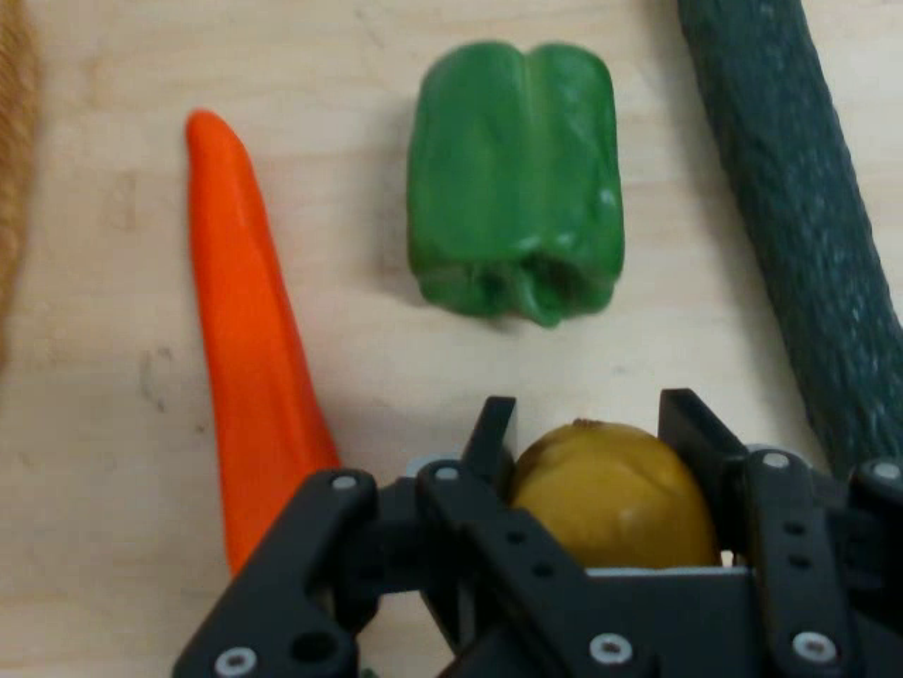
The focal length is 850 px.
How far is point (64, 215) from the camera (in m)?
0.306
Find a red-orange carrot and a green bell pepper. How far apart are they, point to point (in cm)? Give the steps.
Red-orange carrot: at (253, 383), depth ≈ 26.0 cm
Green bell pepper: at (517, 177), depth ≈ 24.6 cm
Difference across the image ≈ 10.0 cm
Depth difference = 26.0 − 24.6 = 1.4 cm
Total distance = √(difference across the image² + depth difference²) = √(10.0² + 1.4²) = 10.1 cm
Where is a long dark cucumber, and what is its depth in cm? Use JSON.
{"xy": [803, 240], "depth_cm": 27.0}
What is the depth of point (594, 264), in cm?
25.0
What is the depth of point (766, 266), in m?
0.283
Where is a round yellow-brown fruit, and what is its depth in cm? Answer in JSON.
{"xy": [613, 495], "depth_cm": 15.5}
